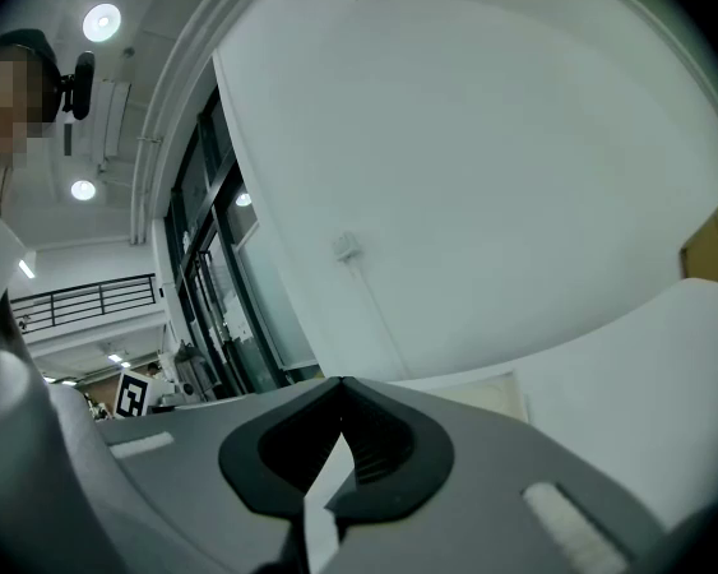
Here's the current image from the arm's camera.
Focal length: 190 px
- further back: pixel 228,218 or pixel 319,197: pixel 228,218
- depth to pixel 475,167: 45.1 centimetres
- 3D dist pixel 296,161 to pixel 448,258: 73.2 centimetres
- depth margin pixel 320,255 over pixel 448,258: 20.7 centimetres
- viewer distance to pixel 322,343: 79.1 centimetres
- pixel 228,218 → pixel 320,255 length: 167.0 centimetres
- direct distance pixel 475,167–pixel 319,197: 54.5 centimetres
